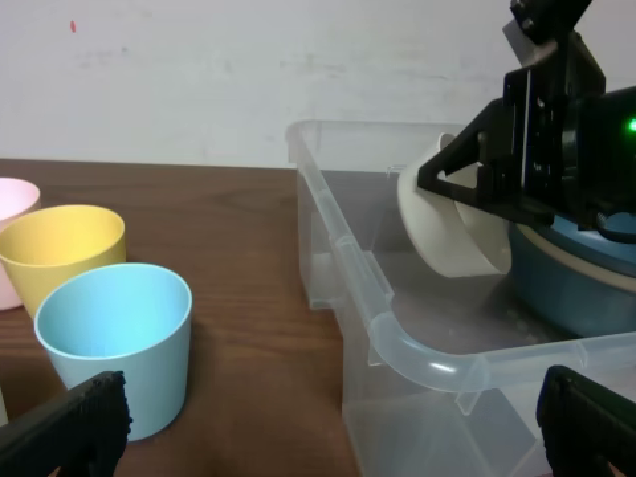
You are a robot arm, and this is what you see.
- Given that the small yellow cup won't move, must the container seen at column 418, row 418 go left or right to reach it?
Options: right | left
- left
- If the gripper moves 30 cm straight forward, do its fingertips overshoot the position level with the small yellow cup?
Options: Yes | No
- Yes
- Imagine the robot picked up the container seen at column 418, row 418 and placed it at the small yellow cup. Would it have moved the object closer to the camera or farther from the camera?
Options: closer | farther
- farther
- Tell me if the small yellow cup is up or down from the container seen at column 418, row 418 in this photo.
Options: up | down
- up
